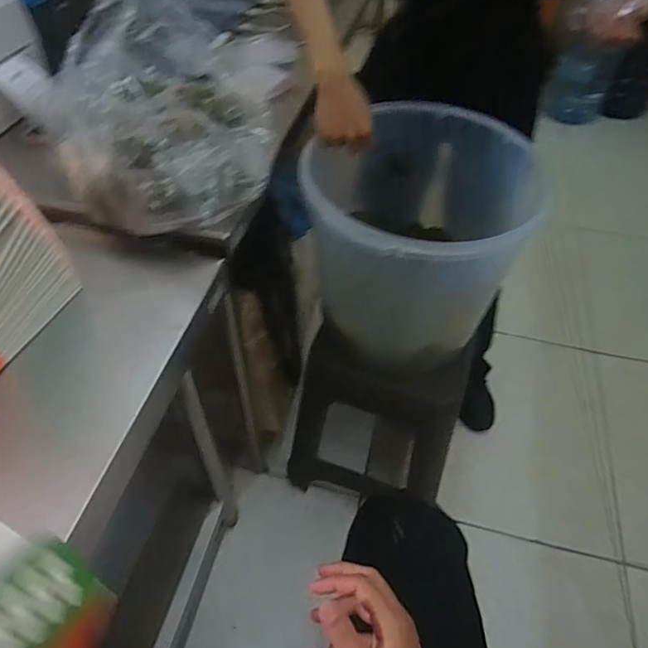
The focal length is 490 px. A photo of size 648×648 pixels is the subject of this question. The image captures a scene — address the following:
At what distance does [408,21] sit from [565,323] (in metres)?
1.193

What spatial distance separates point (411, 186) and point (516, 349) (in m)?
0.637

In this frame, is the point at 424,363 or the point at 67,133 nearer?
the point at 67,133

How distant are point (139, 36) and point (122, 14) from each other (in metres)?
0.033

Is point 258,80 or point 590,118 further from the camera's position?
point 590,118

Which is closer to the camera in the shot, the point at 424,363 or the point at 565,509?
the point at 424,363

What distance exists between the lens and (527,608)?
104.9 centimetres

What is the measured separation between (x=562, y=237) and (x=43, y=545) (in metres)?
1.784

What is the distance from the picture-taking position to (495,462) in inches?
51.54

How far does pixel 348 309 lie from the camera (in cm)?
77.4

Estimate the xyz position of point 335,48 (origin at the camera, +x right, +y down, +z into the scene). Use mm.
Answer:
(15, -368, 639)

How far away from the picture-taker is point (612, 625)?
1.008 meters

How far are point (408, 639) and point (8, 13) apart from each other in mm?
859

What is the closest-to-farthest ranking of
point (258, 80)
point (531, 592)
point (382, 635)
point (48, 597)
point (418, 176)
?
point (48, 597)
point (382, 635)
point (258, 80)
point (418, 176)
point (531, 592)

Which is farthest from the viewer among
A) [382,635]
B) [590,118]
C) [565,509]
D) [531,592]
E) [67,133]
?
[590,118]

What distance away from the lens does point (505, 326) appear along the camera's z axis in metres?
1.779

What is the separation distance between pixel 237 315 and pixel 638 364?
1112 mm

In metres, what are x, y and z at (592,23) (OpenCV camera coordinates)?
(0.320, -0.357, 0.565)

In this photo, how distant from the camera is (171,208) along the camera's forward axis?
556mm

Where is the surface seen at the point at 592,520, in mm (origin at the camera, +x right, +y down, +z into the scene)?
(650, 474, 1199)

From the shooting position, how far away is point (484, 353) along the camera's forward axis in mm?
1337

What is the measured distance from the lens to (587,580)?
3.443ft

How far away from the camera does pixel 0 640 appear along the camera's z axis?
0.170 meters
